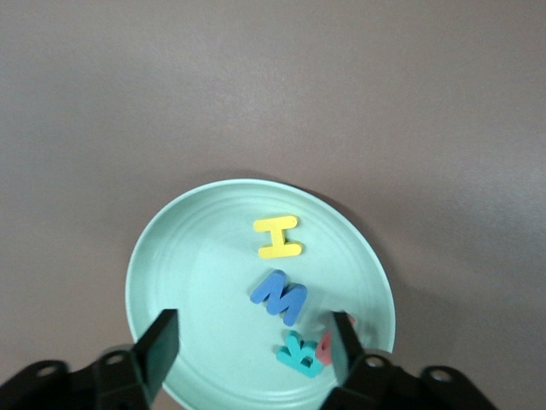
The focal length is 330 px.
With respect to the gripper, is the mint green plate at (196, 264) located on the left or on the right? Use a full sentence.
With the gripper as reference, the mint green plate at (196, 264) sits to the left.
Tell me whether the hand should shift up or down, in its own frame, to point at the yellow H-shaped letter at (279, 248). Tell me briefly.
Shift up.
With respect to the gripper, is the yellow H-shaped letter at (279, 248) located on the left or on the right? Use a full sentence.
With the gripper as reference, the yellow H-shaped letter at (279, 248) sits to the right.
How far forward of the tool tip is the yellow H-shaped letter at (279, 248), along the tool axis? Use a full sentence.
Along the tool axis, the yellow H-shaped letter at (279, 248) sits beyond the tool tip by 83 millimeters.
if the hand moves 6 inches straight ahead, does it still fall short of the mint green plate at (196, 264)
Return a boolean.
False
